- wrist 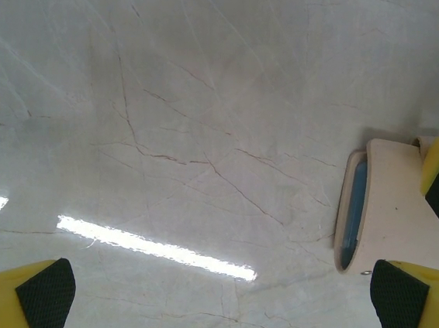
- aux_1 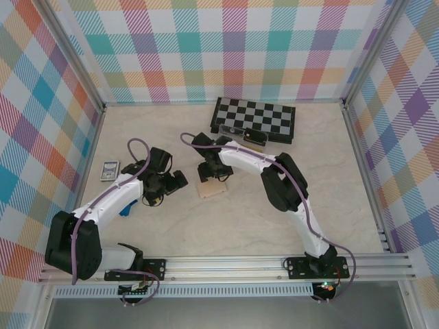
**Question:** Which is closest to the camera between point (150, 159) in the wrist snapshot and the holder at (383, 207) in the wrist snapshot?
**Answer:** Point (150, 159) in the wrist snapshot

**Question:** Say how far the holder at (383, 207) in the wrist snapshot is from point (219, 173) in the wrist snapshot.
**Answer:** 3.8 inches

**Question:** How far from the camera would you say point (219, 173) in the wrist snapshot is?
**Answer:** 6.2 inches

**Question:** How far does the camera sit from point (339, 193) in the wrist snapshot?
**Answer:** 7.2 inches

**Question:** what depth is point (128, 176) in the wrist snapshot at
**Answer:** 5.7 inches

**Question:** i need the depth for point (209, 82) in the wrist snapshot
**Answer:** 5.7 inches

